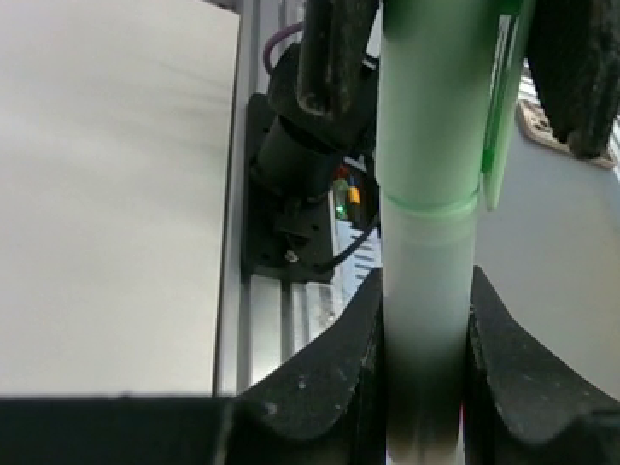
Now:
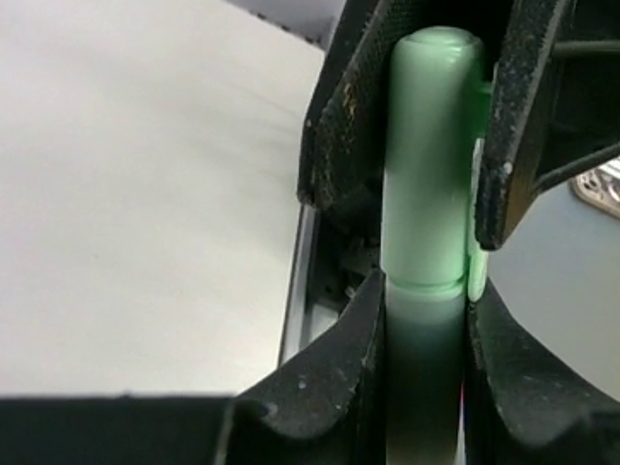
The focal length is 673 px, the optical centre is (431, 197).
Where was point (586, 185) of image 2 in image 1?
[537, 125]
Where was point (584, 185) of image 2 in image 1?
[535, 125]
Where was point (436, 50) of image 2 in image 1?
moved
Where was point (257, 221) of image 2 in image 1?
[179, 193]
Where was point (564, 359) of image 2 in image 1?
[536, 302]
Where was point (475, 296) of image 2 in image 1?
moved
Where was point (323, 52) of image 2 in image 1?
[239, 16]
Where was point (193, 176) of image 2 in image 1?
[101, 153]
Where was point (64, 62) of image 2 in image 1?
out of view
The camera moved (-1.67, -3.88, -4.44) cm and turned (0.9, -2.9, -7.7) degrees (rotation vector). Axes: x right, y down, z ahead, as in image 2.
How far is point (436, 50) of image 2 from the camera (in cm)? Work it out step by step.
Match in image 1: it moved, so can't triangulate
Depth: about 10.3 cm
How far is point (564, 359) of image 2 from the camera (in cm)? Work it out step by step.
Match in image 1: (536, 302)
Lens distortion: small
Corrected for the turn = (536, 302) rotated by (-0.9, 2.9, 7.7) degrees = (555, 329)
Shift in y = 329 - 359 = -30 px
Pixels from centre = 329 - 197 = 132 px
Depth = (focal length * move down - pixels from centre * move ahead) / shift = (673 * (-3.88) - 132 * (-4.44)) / (-30) = (-2611.24 - (-586.08)) / (-30) = -2025.16 / (-30) = 67.5 cm
